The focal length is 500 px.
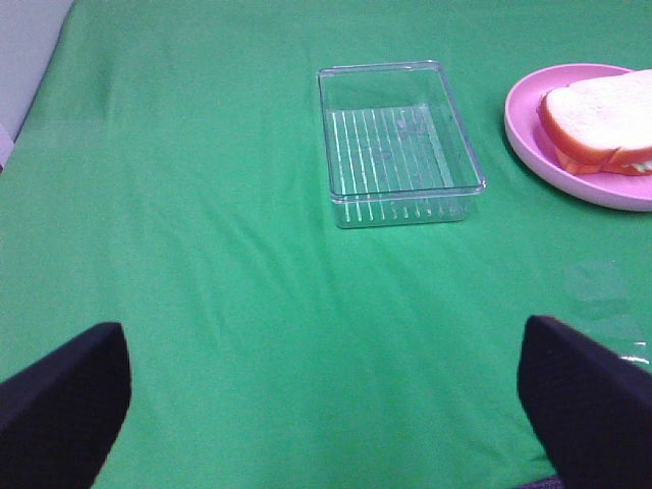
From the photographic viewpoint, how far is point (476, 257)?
1.443 ft

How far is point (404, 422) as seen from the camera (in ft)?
1.155

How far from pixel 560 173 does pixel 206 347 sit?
13.62 inches

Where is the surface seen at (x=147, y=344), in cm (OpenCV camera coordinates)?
(-13.7, 9.5, 39.2)

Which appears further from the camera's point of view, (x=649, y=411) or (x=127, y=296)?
(x=127, y=296)

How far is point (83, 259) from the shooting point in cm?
44.5

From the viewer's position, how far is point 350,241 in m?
0.452

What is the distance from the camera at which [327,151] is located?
50.0cm

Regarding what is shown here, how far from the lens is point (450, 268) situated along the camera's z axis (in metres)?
0.433

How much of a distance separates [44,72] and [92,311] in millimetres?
364

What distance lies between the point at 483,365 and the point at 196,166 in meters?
0.330

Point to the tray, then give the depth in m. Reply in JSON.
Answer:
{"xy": [396, 142], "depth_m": 0.535}

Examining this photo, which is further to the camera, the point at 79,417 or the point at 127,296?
the point at 127,296

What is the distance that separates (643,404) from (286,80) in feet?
1.876

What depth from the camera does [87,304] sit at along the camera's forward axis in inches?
16.37

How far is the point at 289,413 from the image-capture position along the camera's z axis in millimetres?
357

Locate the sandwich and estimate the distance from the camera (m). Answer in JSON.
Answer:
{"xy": [607, 121], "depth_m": 0.495}

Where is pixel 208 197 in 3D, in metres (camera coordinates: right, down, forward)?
(-0.112, -0.024, 0.490)

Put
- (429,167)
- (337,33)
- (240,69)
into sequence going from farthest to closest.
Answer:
(337,33)
(240,69)
(429,167)
